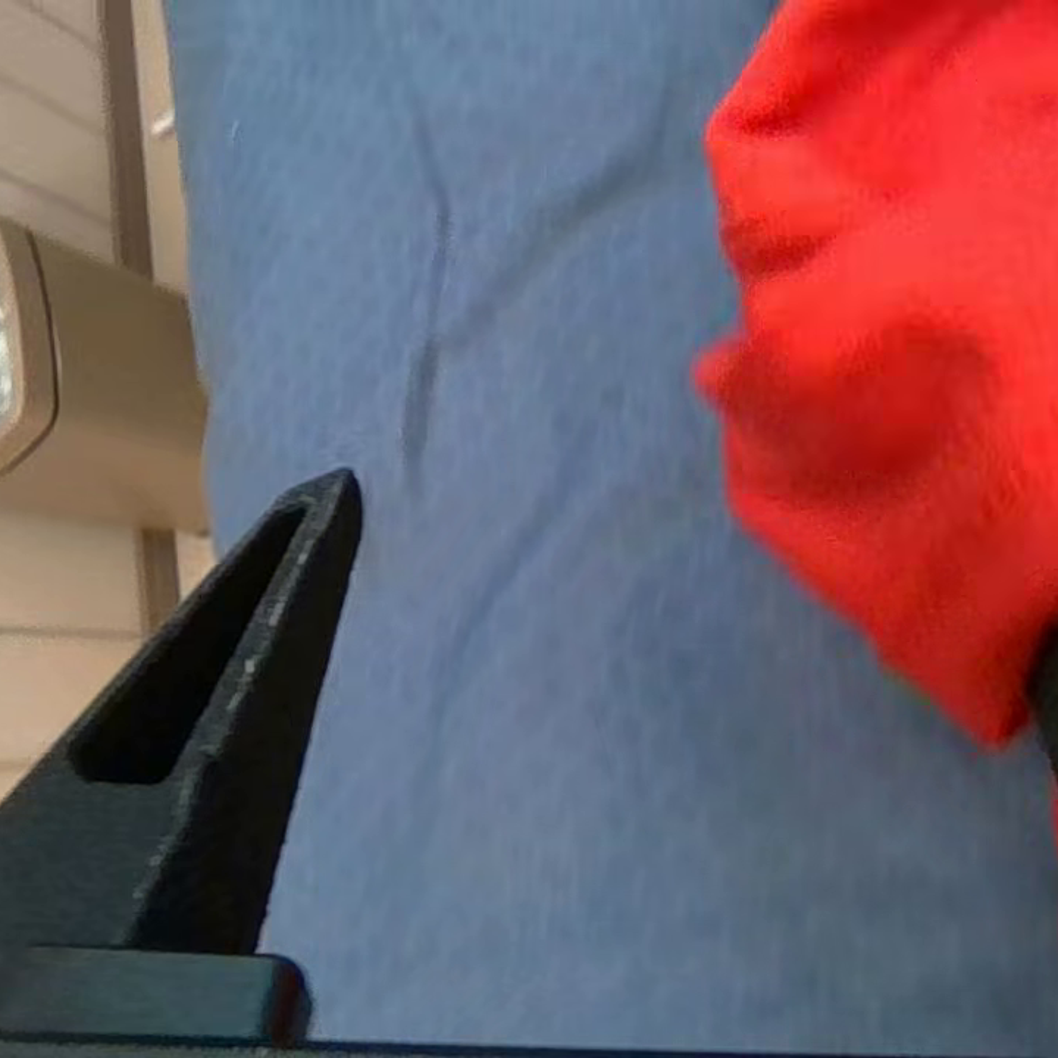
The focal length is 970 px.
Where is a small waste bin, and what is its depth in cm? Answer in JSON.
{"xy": [88, 453], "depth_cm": 89.7}
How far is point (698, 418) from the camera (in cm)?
16.6
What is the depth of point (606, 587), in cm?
16.9
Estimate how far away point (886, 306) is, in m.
0.102
